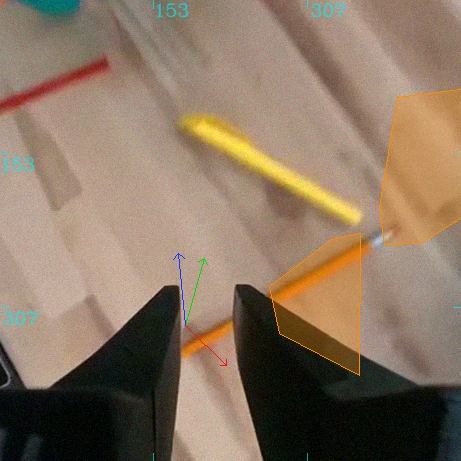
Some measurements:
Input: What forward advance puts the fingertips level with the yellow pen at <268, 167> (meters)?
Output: About 0.179 meters.
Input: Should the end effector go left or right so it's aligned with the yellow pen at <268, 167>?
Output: Right, that's it.
